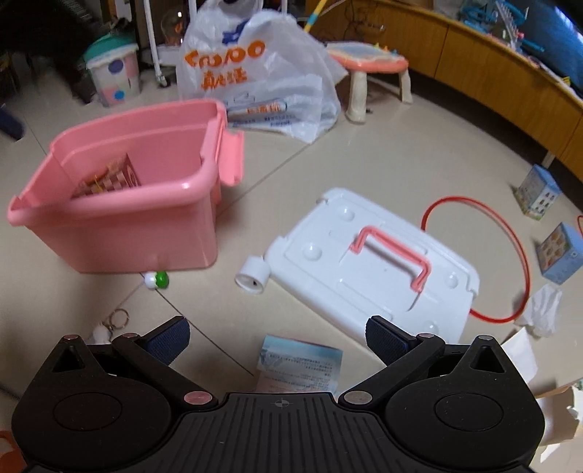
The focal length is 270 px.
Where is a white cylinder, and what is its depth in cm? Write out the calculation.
Position in the image: (254, 275)
Edge pixels: (242, 266), (266, 282)
Apparent size = sqrt((266 - 242)**2 + (282 - 266)**2) = 29 px
Actual size ~ 3.3 cm
Depth = focal length * actual size / apparent size = 270 * 3.3 / 29 = 30.7 cm
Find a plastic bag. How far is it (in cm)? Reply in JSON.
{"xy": [246, 56], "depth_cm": 42.2}
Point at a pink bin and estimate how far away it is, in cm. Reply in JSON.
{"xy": [181, 150], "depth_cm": 35.5}
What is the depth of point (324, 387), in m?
0.203
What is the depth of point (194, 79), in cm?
47.9
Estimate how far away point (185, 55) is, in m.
0.448
